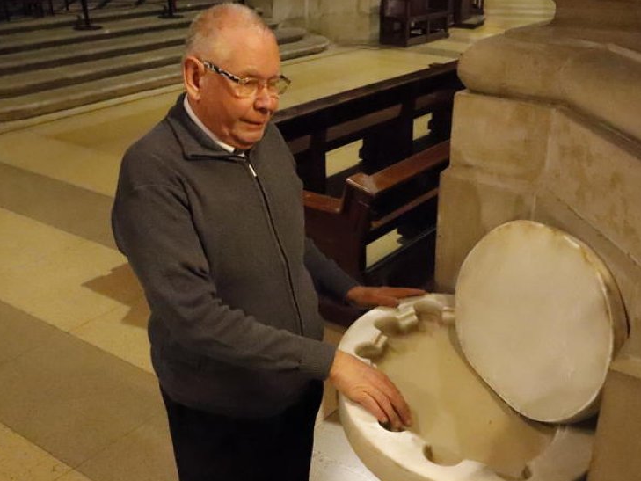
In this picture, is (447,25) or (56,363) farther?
(447,25)

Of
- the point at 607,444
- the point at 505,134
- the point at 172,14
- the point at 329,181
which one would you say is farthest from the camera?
the point at 172,14

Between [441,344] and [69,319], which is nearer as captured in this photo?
[441,344]

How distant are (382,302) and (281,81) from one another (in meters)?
0.63

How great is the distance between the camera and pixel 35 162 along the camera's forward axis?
5.86 metres

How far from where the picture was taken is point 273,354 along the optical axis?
4.76 feet

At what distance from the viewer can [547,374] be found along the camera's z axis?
4.75 feet

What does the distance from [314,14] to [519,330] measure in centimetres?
1024

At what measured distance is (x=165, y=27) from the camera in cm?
977

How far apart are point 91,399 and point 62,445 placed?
27cm

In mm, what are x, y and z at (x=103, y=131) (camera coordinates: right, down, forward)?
(-1965, -994, 6689)

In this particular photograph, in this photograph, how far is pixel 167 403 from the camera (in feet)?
5.71

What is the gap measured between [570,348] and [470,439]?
0.30 m

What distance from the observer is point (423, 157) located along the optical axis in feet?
11.1

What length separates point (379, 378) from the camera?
1488 millimetres

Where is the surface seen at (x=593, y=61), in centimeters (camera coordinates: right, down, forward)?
(66, -44, 168)

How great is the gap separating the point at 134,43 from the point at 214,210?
808 cm

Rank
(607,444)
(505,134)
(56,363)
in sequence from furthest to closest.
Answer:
1. (56,363)
2. (505,134)
3. (607,444)

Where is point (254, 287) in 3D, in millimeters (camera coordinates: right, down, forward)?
(-139, 101, 1540)

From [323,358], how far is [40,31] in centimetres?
880

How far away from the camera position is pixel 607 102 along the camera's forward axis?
1.55 metres

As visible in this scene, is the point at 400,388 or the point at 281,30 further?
the point at 281,30

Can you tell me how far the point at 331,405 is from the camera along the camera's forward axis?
282 centimetres
